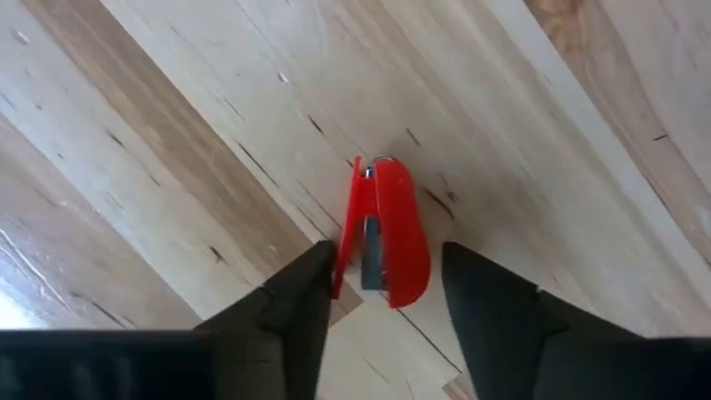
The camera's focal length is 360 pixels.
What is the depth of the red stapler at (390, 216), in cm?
10.1
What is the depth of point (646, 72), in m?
0.104
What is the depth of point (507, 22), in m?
0.103
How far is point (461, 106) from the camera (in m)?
0.107
